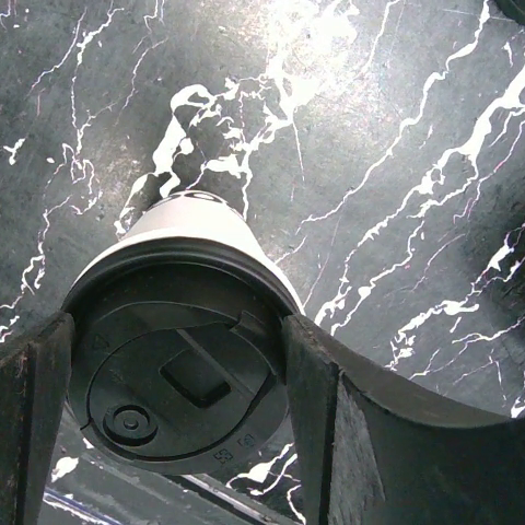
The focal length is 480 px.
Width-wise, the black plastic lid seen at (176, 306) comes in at 63 mm.
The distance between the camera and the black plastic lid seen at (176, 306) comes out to 135 mm.
